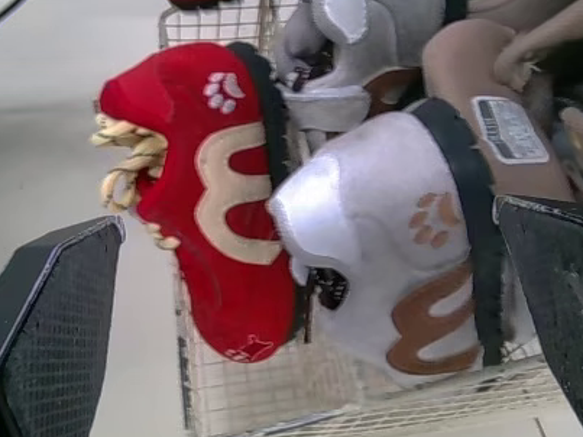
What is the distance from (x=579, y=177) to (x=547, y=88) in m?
0.04

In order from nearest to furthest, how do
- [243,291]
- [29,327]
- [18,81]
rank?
1. [29,327]
2. [243,291]
3. [18,81]

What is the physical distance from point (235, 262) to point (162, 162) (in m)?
0.05

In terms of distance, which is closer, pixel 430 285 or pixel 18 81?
pixel 430 285

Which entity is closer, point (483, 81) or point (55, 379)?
point (55, 379)

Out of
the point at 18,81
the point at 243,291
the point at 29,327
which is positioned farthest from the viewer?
the point at 18,81

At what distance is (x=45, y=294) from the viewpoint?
0.231ft

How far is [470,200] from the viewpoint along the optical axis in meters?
0.17

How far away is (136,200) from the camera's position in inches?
9.20

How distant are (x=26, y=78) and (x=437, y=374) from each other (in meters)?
0.38

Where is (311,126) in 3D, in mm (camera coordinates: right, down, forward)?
(8, -38, 230)

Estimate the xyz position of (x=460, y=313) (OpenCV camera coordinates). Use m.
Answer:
(0.054, 0.030, 0.186)

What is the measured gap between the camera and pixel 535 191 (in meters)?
0.18

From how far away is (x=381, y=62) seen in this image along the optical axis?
8.63 inches

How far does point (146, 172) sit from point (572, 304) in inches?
7.29

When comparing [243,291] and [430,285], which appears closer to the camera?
[430,285]

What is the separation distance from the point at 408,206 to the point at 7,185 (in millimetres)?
321

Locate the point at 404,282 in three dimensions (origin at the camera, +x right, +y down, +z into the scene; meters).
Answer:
(0.034, 0.019, 0.173)

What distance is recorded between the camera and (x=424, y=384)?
0.21m

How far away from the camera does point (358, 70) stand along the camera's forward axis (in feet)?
0.72

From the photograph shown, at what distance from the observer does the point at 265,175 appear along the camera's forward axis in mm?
229

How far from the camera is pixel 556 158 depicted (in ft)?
0.62

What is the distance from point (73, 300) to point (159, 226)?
0.15 meters
